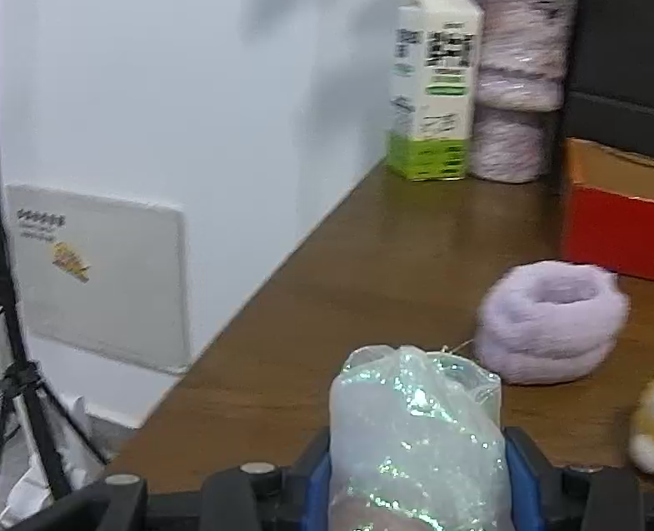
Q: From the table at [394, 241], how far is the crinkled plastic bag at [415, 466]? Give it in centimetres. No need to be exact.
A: 42 cm
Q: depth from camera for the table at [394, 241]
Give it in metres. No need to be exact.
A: 0.53 m
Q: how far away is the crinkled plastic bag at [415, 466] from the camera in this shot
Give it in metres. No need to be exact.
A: 0.12 m
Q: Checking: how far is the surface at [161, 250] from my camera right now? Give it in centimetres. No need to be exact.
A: 106 cm
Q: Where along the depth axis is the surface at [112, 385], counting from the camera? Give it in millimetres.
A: 1223 mm
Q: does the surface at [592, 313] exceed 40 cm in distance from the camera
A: No
